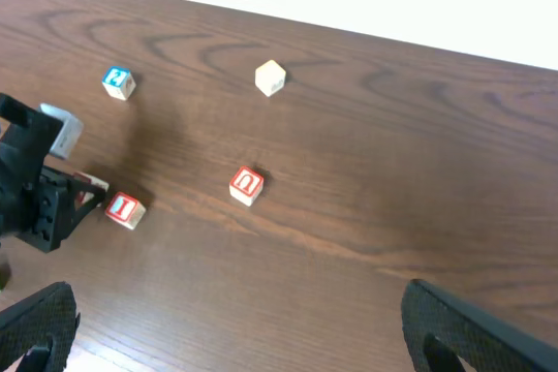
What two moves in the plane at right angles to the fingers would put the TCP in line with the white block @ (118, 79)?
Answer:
0.161 meters left and 0.012 meters up should do it.
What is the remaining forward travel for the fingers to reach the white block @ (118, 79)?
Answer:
Close to 0.403 meters.
